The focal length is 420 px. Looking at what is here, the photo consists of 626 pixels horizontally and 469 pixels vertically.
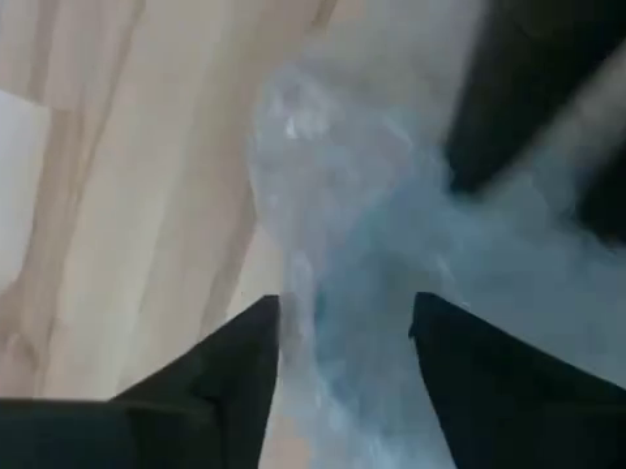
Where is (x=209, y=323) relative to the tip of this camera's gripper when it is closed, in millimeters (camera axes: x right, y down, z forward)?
(-62, 27, 109)

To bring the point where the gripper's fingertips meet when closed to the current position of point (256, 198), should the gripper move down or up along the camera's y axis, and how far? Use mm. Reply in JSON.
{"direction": "up", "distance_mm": 36}

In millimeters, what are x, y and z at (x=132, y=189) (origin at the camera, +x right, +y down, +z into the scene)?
(-86, -21, 198)

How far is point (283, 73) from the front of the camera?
0.609ft

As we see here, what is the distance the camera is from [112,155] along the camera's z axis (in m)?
0.193

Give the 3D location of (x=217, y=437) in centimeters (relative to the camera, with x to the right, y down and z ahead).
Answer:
(-1.3, 2.7, 5.5)

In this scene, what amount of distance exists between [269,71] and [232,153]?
0.040 meters

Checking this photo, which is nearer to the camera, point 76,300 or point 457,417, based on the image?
point 457,417

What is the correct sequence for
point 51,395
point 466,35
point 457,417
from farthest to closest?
point 51,395
point 466,35
point 457,417

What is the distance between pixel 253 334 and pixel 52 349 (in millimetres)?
193

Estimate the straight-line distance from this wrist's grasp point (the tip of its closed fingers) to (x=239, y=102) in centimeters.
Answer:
11.9

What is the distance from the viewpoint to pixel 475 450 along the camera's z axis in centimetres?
7.5

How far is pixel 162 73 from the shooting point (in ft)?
0.605

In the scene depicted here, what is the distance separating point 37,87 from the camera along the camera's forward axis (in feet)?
0.603

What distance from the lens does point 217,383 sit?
2.39 inches

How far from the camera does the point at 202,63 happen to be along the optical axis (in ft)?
0.604

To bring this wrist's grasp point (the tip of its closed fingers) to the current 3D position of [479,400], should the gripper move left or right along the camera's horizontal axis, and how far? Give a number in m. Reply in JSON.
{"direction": "right", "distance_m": 0.021}

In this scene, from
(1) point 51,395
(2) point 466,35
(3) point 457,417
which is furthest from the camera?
(1) point 51,395

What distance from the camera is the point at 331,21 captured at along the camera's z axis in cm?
18.1

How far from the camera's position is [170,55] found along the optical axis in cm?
18.2

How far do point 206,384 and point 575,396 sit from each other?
5.1 cm

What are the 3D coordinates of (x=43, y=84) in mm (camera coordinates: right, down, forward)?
(-120, -67, 183)

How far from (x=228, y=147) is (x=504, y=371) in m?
0.158

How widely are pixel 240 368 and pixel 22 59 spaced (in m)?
0.189

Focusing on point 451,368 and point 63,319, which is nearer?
point 451,368
